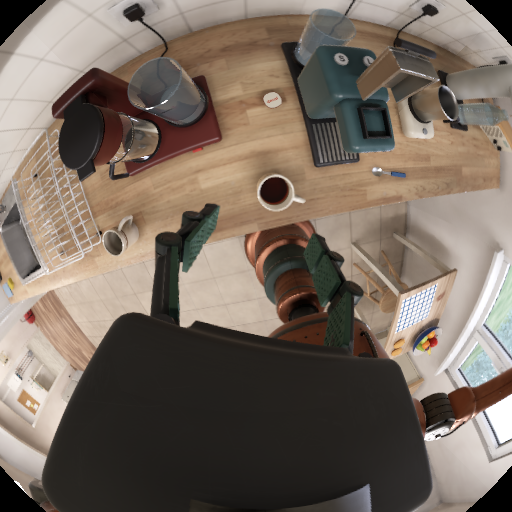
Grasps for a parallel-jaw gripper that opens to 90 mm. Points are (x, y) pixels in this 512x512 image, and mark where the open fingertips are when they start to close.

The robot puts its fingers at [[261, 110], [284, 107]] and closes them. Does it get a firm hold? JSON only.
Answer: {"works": true}

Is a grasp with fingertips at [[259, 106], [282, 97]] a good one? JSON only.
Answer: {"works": true}

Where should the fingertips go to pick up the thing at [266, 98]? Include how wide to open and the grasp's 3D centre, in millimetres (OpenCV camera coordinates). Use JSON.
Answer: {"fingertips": [[258, 98], [284, 106]], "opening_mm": 64, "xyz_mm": [38, -366, 376]}

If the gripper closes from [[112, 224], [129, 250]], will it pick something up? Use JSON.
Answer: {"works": true}

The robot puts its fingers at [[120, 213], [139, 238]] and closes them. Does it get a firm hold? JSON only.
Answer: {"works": false, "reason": "off_balance"}

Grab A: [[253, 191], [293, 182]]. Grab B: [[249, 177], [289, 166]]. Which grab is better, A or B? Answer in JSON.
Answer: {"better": "A", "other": "slips"}

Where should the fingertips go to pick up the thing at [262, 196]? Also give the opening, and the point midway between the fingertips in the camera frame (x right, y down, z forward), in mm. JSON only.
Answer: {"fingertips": [[265, 208], [275, 170]], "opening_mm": 90, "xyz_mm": [32, -146, 423]}

